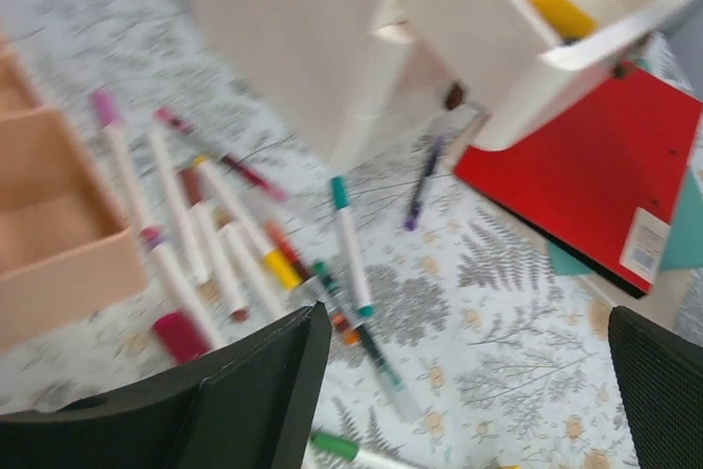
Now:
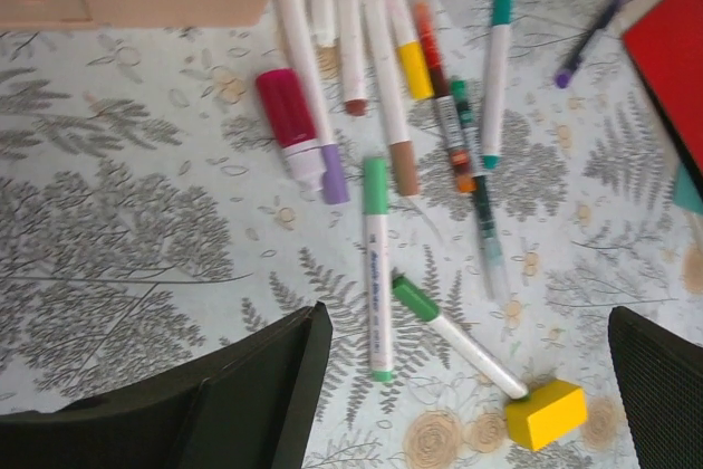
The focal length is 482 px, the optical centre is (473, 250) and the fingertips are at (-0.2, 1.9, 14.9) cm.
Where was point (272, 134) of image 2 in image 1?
[175, 362]
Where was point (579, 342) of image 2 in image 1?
[511, 426]
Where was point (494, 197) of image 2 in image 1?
[382, 336]
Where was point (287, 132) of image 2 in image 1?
[184, 357]
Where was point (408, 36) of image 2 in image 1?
[266, 248]
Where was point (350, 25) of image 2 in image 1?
[218, 260]
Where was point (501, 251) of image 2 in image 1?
[400, 378]
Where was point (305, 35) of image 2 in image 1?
[183, 282]
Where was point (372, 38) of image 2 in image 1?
[239, 261]
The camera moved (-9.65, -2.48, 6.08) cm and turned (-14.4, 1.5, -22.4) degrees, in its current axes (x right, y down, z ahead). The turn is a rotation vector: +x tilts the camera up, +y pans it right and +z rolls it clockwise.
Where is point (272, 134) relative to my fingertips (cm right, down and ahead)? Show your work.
Match in image 1: (175, 362)
Lens distortion: small
Corrected for the turn = (175, 362) rotated by (14.4, -1.5, 22.4) degrees = (159, 117)
Shift in x = 159 - 272 = -113 px
Pixels from centre = 159 - 473 = -314 px
Depth = (focal length × move right - pixels from centre × move ahead) / shift = (482 × (-9.65) - (-314) × 6.08) / (-113) = (-4651.3 - (-1909.12)) / (-113) = -2742.18 / (-113) = 24.3 cm
Right of the camera = (x - centre x) × depth / focal length = (272 - 473) × 24.3 / 482 = -10.1 cm
Down from the camera = (y - centre y) × depth / focal length = (134 - 250) × 24.3 / 482 = -5.8 cm
Offset = (right, down, depth) - fingertips = (-10.1, -5.8, 24.3) - (-0.2, 1.9, 14.9) = (-9.9, -7.7, 9.4) cm
Would the fingertips close on that exact spot? no
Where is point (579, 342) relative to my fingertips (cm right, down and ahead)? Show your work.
Match in image 1: (511, 426)
Lens distortion: small
Corrected for the turn = (511, 426) rotated by (14.4, -1.5, 22.4) degrees = (453, 299)
Shift in x = 453 - 579 = -126 px
Pixels from centre = 453 - 473 = -20 px
Depth = (focal length × move right - pixels from centre × move ahead) / shift = (482 × (-9.65) - (-20) × 6.08) / (-126) = (-4651.3 - (-121.6)) / (-126) = -4529.7 / (-126) = 35.9 cm
Right of the camera = (x - centre x) × depth / focal length = (579 - 473) × 35.9 / 482 = 7.9 cm
Down from the camera = (y - centre y) × depth / focal length = (342 - 250) × 35.9 / 482 = 6.9 cm
Offset = (right, down, depth) - fingertips = (7.9, 6.9, 35.9) - (-0.2, 1.9, 14.9) = (8.1, 5.0, 21.0) cm
Would the fingertips close on that exact spot? no
